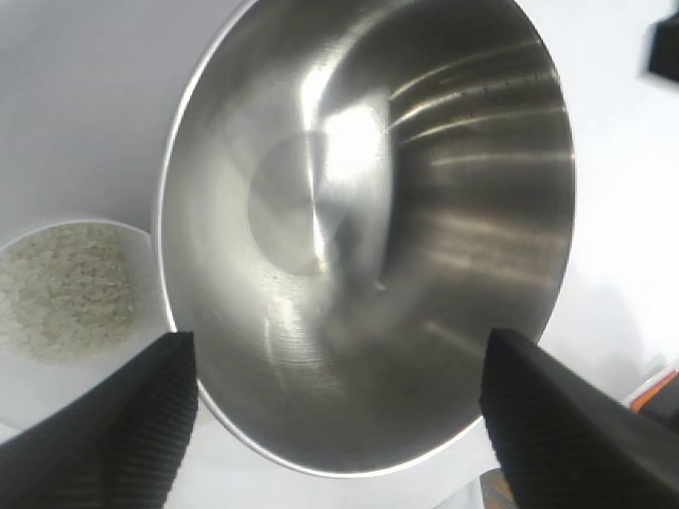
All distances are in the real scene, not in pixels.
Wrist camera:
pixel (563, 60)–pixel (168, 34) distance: 27.3 centimeters
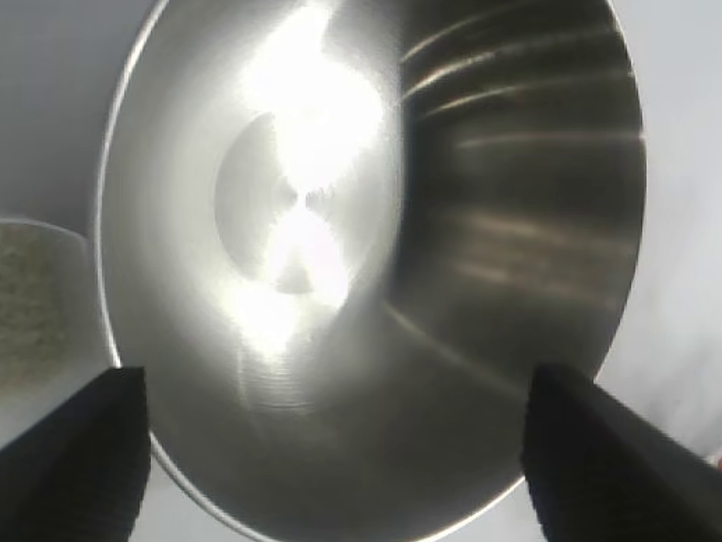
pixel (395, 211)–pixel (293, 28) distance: 9.8 centimeters
